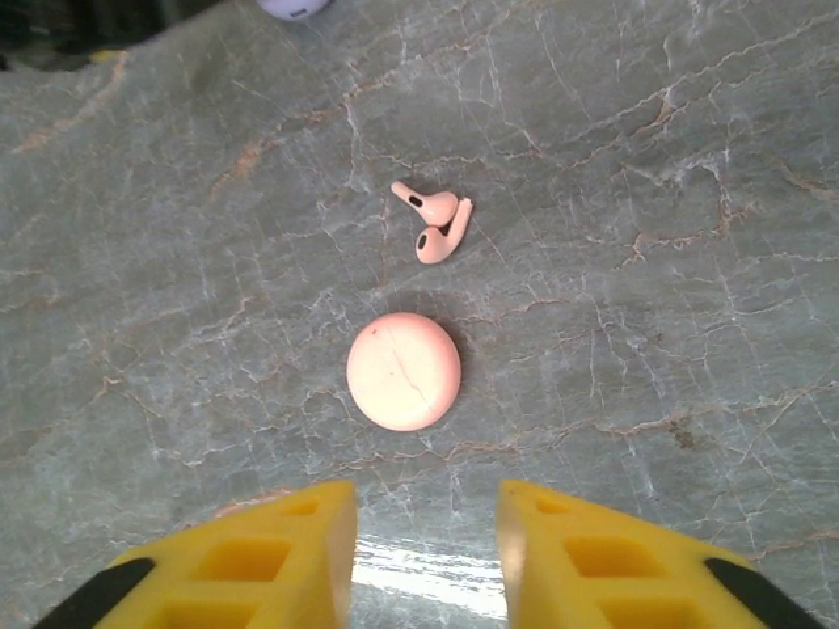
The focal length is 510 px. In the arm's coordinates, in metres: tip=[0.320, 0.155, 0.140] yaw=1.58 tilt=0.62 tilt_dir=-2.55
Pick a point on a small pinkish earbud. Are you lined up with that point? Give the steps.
Small pinkish earbud: at (435, 243)
Spot straight below the gripper: (539, 412)
Gap right in the picture: about -0.038 m
Gap up in the picture: about 0.069 m
Picture right, in the arm's axes = (cos(yaw), sin(yaw)) = (cos(1.58), sin(1.58)) = (-0.009, 1.000)
Picture up, in the arm's axes = (-sin(yaw), cos(yaw)) = (-1.000, -0.009)
Move = gap right * picture right + gap up * picture up = -0.038 * (-0.009, 1.000) + 0.069 * (-1.000, -0.009) = (-0.069, -0.039) m
Goal = tip + move = (0.320, 0.155) + (-0.069, -0.039) = (0.251, 0.116) m
Length of the move = sqrt((-0.069)^2 + (-0.039)^2) = 0.079 m
Lined up (within 0.02 m)? 0.079 >= 0.02, so no
